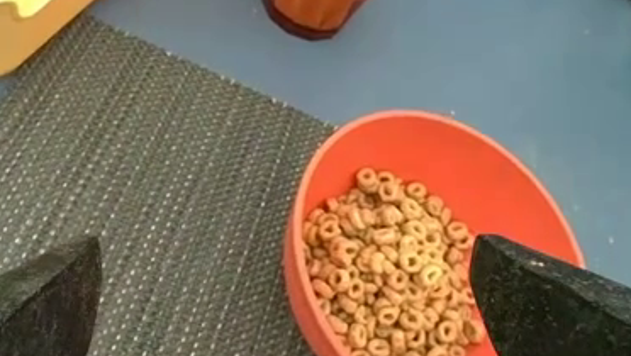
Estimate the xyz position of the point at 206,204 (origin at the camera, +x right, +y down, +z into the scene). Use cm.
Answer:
(-6.0, 1.4, 29.5)

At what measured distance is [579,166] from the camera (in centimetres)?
42.5

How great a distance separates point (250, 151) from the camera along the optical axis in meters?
0.321

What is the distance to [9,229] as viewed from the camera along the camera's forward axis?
246 mm

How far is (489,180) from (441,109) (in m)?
0.105

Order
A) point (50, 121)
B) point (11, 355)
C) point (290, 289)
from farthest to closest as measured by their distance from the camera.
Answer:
1. point (50, 121)
2. point (290, 289)
3. point (11, 355)

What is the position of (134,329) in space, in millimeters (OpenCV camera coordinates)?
(-85, 72, 250)

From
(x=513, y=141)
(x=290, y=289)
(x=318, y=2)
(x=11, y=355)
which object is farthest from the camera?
(x=513, y=141)

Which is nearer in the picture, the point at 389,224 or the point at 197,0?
the point at 389,224

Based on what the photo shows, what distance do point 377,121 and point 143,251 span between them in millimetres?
134

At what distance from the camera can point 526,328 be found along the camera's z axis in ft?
0.315

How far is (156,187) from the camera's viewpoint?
0.943 ft

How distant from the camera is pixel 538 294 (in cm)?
9.3

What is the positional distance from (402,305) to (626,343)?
0.203m

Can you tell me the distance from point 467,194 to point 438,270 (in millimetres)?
61

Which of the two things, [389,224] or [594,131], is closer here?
[389,224]

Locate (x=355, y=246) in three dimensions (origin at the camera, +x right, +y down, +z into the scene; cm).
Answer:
(1.9, 3.4, 27.7)

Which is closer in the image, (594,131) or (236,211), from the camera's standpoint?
(236,211)

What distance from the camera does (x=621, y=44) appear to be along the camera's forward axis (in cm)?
52.3

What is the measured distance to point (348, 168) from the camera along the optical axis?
0.977 ft

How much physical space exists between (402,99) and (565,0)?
235 mm

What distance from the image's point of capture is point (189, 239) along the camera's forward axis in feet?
0.924

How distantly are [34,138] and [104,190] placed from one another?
4.7 centimetres
